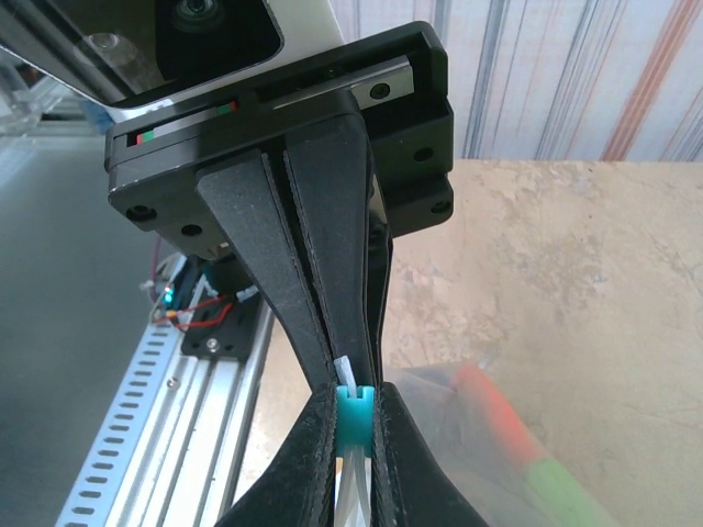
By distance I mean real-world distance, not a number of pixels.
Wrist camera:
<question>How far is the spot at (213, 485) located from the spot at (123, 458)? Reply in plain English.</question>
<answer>The distance is about 86 millimetres.</answer>
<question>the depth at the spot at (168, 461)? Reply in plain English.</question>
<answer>Somewhere near 369 millimetres.</answer>
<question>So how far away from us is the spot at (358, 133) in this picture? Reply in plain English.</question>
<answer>Roughly 105 millimetres.</answer>
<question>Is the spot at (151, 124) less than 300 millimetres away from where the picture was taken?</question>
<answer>yes</answer>
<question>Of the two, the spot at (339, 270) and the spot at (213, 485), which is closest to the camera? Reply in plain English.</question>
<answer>The spot at (339, 270), by the look of it.</answer>
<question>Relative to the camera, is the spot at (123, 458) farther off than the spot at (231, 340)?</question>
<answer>no</answer>
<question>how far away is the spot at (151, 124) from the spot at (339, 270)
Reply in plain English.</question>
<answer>~70 millimetres</answer>
